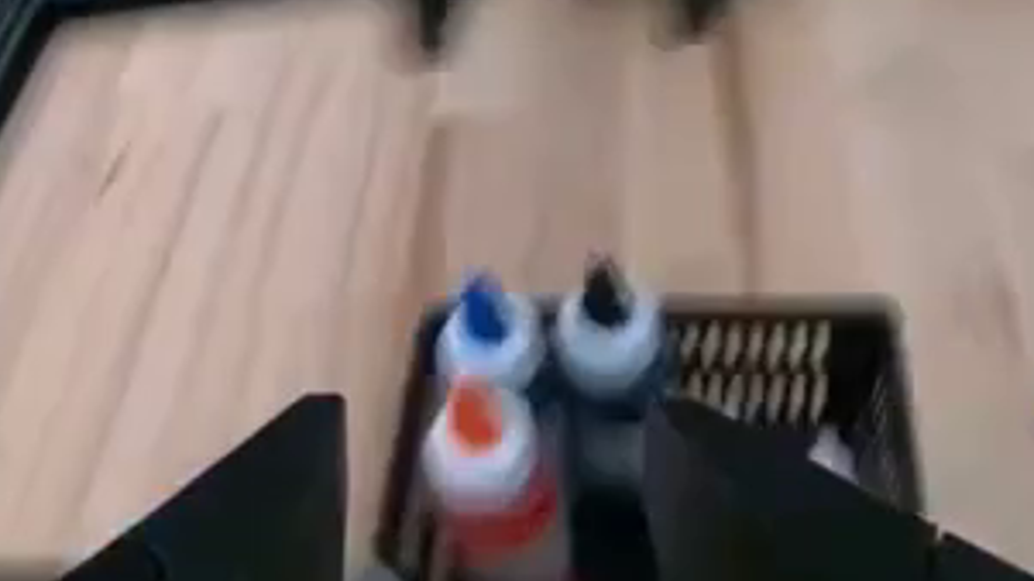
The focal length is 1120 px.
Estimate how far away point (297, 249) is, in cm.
50.0
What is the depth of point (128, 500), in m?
0.43
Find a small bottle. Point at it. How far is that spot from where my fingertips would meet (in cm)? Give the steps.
Where the fingertips would meet: pixel (504, 455), depth ≈ 11.0 cm
Small bottle: pixel (486, 469), depth ≈ 30.0 cm
Ahead = object depth − fingertip depth = 30.0 − 11.0 = 19.0 cm
Right of the fingertips ≈ 1.3 cm
Down from the fingertips ≈ 3.7 cm
Total distance = √(ahead² + right² + down²) = √(19.0² + 1.3² + 3.7²) = 19.4 cm
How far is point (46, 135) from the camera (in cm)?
60.0
